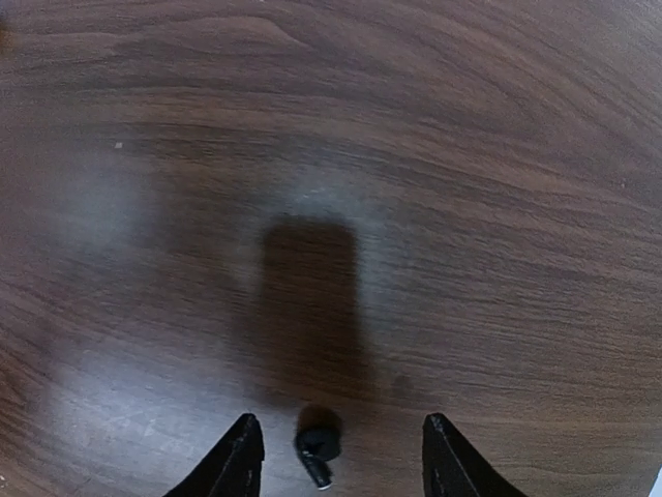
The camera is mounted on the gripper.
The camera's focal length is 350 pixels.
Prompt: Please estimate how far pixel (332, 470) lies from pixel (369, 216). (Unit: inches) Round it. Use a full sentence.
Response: A string stretched from pixel (332, 470) to pixel (369, 216) would measure 4 inches.

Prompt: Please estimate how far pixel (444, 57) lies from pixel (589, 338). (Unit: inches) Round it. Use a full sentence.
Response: A string stretched from pixel (444, 57) to pixel (589, 338) would measure 6 inches.

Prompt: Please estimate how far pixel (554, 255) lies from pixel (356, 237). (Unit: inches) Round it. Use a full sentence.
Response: A string stretched from pixel (554, 255) to pixel (356, 237) would measure 4 inches.

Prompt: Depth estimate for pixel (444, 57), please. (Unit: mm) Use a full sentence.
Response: From where the picture was taken, pixel (444, 57) is about 137 millimetres away.

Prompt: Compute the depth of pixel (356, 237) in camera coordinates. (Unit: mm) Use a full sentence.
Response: In camera coordinates, pixel (356, 237) has a depth of 130 millimetres.

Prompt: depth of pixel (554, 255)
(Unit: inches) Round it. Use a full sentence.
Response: Pixel (554, 255) has a depth from the camera of 5 inches.

